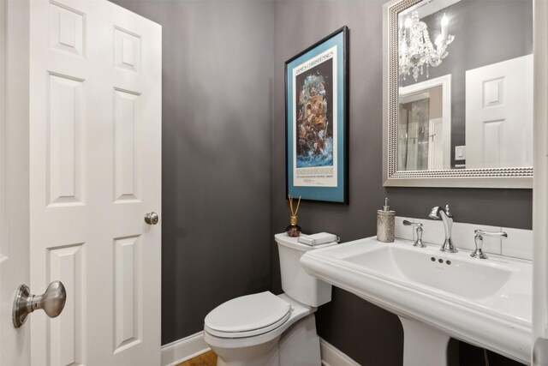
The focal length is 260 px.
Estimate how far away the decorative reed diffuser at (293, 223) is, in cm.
162.4
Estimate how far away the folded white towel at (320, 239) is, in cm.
145.8
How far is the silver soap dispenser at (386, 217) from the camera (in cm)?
117.4
